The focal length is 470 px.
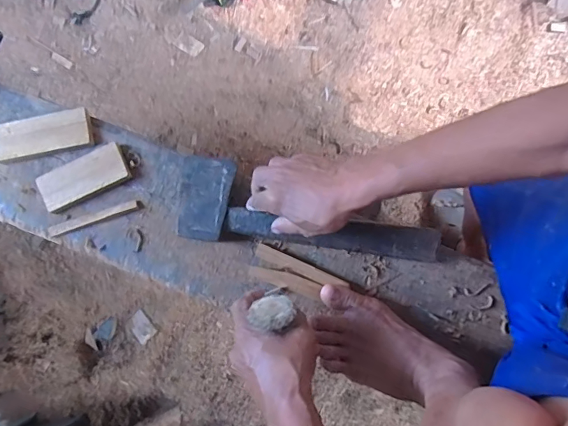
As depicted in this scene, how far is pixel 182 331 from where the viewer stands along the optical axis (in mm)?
1059

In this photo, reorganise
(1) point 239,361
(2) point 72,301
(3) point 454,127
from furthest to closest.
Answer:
(2) point 72,301
(1) point 239,361
(3) point 454,127

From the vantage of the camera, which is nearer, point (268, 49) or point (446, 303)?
point (446, 303)

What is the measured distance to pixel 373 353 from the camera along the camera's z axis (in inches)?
21.92

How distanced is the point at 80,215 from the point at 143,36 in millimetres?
864

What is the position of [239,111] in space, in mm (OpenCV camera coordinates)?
(-125, -283, 1293)

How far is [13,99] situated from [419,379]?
0.658 metres

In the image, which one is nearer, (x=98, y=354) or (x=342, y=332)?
(x=342, y=332)

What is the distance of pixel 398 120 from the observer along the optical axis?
1.256m

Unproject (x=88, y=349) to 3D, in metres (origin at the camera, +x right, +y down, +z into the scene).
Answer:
(-0.482, 0.336, 1.131)

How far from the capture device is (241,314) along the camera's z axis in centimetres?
49.6

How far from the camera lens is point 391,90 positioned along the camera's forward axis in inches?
50.20

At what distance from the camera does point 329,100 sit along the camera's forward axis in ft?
4.205

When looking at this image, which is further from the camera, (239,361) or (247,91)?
(247,91)

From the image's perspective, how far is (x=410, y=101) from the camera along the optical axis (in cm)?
126.3

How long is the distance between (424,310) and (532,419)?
1.096ft

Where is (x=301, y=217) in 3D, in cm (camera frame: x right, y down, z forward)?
(1.8, 0.5, 50.4)

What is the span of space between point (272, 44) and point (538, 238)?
960 mm

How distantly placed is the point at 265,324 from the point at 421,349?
0.602 feet

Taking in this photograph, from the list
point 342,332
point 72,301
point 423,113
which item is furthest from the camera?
point 423,113

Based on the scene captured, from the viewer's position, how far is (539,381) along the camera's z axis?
1.111 ft

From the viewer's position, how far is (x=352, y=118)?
4.173ft

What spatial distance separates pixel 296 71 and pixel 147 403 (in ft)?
3.029
